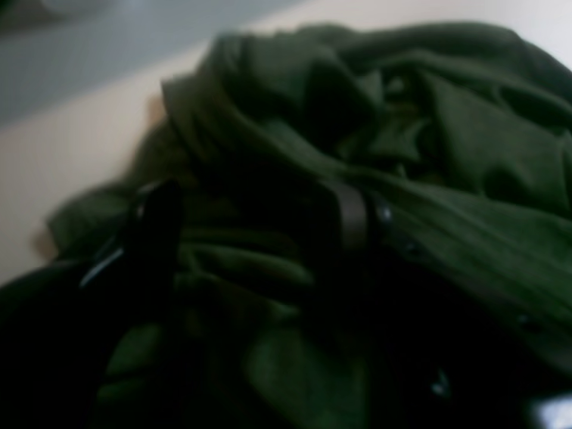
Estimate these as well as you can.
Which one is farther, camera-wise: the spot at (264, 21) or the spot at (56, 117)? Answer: The spot at (264, 21) is more distant.
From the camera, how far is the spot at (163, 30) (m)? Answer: Somewhere near 0.222 meters.
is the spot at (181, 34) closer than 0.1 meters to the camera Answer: No.
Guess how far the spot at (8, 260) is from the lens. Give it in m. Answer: Estimated at 0.154 meters.
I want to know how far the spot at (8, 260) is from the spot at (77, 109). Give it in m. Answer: 0.099 meters
